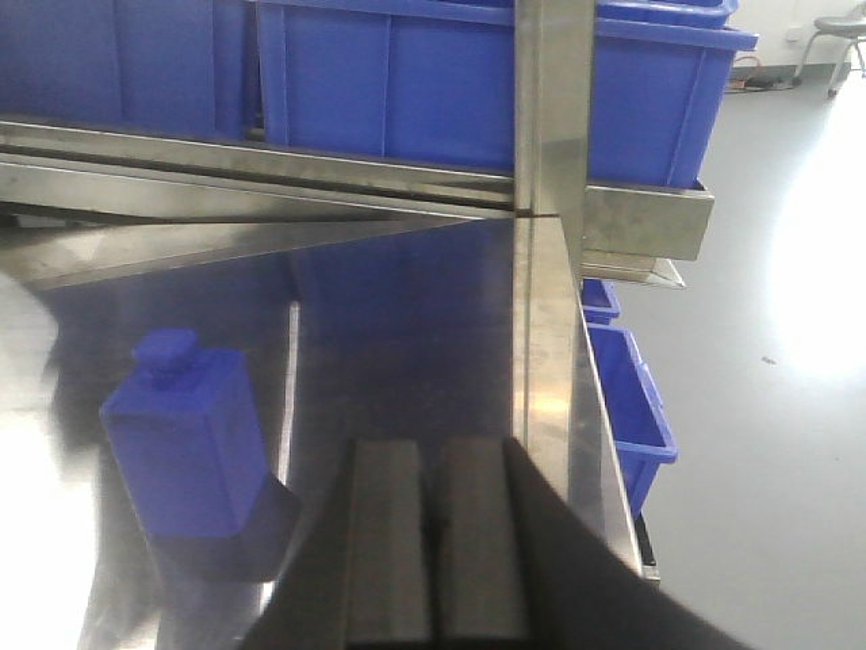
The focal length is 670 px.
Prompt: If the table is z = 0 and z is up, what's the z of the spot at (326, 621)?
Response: 167 millimetres

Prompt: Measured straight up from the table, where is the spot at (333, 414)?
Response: 0 millimetres

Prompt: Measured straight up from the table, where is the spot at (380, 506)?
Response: 163 millimetres

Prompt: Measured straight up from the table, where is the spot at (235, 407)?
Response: 61 millimetres

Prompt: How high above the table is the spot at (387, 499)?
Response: 163 millimetres

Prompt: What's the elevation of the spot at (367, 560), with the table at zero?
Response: 164 millimetres

